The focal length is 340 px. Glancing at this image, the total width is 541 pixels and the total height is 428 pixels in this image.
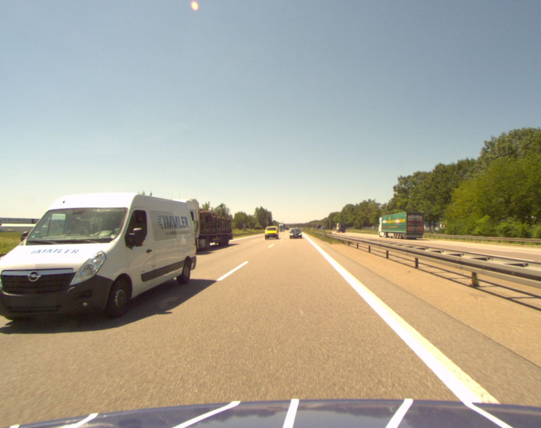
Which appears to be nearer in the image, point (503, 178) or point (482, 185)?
point (503, 178)

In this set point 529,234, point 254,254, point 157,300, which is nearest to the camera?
point 157,300

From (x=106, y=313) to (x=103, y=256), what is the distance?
101cm

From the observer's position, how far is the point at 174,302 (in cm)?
801

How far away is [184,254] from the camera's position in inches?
384

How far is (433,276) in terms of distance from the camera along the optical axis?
1028 centimetres

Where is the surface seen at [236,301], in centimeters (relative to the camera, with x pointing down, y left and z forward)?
(205, 77, 778)

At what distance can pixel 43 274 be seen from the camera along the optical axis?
229 inches

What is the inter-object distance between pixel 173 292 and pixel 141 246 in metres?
2.88

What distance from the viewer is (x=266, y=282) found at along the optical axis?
33.7ft

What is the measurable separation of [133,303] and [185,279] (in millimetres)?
2978

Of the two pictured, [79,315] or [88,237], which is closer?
[79,315]

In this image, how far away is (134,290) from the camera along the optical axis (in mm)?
6811

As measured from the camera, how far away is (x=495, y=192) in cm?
4059

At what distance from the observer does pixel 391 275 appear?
10.7 metres

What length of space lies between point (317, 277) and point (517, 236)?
122ft

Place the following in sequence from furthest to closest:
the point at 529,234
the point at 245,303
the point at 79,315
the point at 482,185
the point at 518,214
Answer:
the point at 482,185
the point at 518,214
the point at 529,234
the point at 245,303
the point at 79,315

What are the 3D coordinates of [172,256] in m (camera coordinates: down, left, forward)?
(1.13, 2.51, 8.84)

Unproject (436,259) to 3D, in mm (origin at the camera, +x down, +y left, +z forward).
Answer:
(1262, -4612, 8908)

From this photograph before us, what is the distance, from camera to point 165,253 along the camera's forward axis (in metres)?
8.40

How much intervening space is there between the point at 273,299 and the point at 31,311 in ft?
14.8

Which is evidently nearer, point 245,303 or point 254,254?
point 245,303

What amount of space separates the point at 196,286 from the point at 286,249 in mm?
14697
